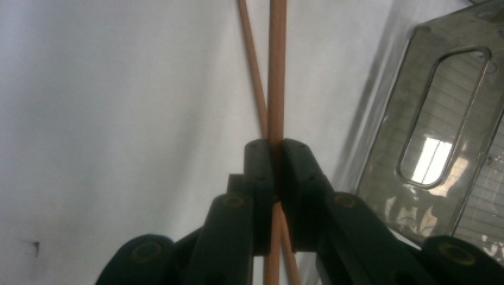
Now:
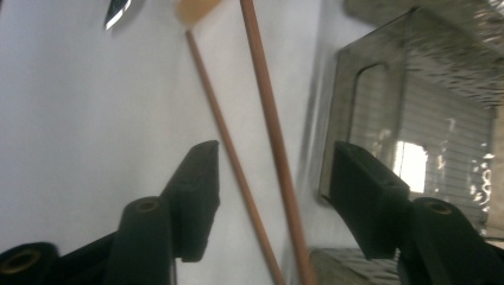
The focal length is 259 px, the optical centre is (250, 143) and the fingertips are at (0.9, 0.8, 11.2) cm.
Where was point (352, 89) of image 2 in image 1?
[427, 79]
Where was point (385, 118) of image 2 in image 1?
[466, 122]
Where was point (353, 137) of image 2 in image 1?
[413, 137]
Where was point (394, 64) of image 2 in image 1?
[496, 54]
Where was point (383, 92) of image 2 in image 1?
[470, 88]
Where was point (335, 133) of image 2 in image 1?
[391, 129]
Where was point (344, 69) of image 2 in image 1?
[418, 52]
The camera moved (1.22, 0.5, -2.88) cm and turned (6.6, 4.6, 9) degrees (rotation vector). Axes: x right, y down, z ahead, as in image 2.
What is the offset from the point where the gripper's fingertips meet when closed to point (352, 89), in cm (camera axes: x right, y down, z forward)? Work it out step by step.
Match in image 1: (427, 79)
Lens distortion: small
With the camera's turn undone = (427, 79) rotated by (-6.6, -4.6, -9) degrees = (385, 89)
Parallax in x = 385 − 352 = 33 px
Pixels from centre = 385 − 250 = 135 px
Depth = (focal length × move right − pixels from centre × move ahead) ÷ parallax = (259 × 1.22 − 135 × (-2.88)) ÷ 33 = (315.98 − (-388.8)) ÷ 33 = 704.78 ÷ 33 = 21.4 cm
Right of the camera = (x − centre x) × depth ÷ focal length = (352 − 250) × 21.4 ÷ 259 = 8.4 cm
Down from the camera = (y − centre y) × depth ÷ focal length = (89 − 143) × 21.4 ÷ 259 = -4.5 cm
Offset = (right, down, depth) − fingertips = (8.4, -4.5, 21.4) − (0.9, 0.8, 11.2) = (7.5, -5.3, 10.2) cm
If I closed now, would that point be between the fingertips? no
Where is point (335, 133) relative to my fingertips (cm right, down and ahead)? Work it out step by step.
Match in image 1: (391, 129)
Lens distortion: small
With the camera's turn undone = (391, 129) rotated by (-6.6, -4.6, -9) degrees = (363, 139)
Parallax in x = 363 − 335 = 28 px
Pixels from centre = 363 − 250 = 113 px
Depth = (focal length × move right − pixels from centre × move ahead) ÷ parallax = (259 × 1.22 − 113 × (-2.88)) ÷ 28 = (315.98 − (-325.44)) ÷ 28 = 641.42 ÷ 28 = 22.9 cm
Right of the camera = (x − centre x) × depth ÷ focal length = (335 − 250) × 22.9 ÷ 259 = 7.5 cm
Down from the camera = (y − centre y) × depth ÷ focal length = (133 − 143) × 22.9 ÷ 259 = -0.9 cm
Offset = (right, down, depth) − fingertips = (7.5, -0.9, 22.9) − (0.9, 0.8, 11.2) = (6.6, -1.7, 11.7) cm
If I closed now, would that point be between the fingertips? no
